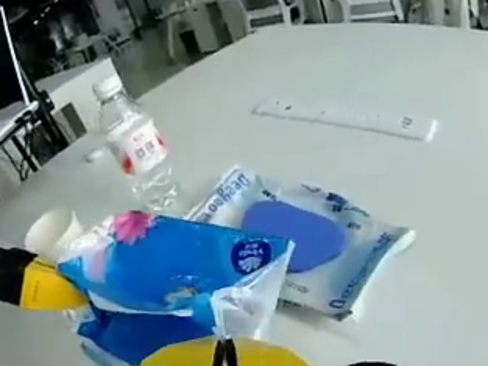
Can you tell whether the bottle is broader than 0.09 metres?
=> No
